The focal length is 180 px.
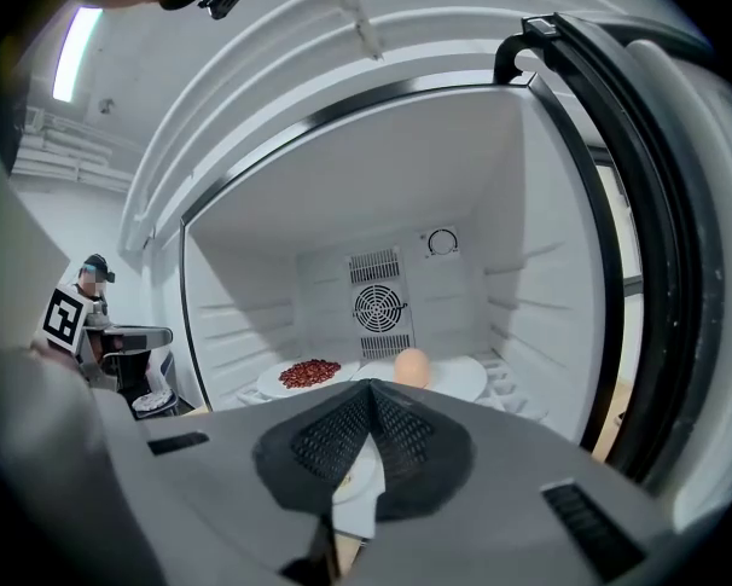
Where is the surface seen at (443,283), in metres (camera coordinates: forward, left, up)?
(0.274, -0.123, 0.015)

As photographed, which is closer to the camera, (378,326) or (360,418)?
(360,418)

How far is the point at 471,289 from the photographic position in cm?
25.7

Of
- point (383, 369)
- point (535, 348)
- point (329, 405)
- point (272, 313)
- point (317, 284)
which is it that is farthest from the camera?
point (317, 284)

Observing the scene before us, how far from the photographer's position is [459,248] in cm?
26.2

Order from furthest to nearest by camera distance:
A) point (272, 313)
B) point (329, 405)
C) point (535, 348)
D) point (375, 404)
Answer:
point (272, 313) > point (535, 348) > point (375, 404) > point (329, 405)

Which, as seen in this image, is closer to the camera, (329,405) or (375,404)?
(329,405)

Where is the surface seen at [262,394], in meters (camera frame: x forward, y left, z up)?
(0.201, 0.132, -0.130)

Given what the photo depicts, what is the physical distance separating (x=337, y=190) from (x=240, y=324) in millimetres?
232

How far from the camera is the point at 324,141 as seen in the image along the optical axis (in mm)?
110

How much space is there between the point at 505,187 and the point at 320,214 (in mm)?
206

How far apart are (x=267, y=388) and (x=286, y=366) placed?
0.235ft

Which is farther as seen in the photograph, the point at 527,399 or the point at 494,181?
the point at 494,181

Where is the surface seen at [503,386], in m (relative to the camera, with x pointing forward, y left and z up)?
(0.148, -0.139, -0.096)

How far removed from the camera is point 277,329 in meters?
0.31

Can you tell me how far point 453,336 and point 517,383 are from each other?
0.13 meters

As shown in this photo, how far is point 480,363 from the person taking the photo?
0.21 metres

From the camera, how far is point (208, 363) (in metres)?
0.19

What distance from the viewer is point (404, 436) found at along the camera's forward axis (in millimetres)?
72

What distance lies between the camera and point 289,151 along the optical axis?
11.4 cm

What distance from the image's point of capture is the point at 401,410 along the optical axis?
0.247ft

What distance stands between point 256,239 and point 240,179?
13.0cm

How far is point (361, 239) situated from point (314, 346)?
229 mm
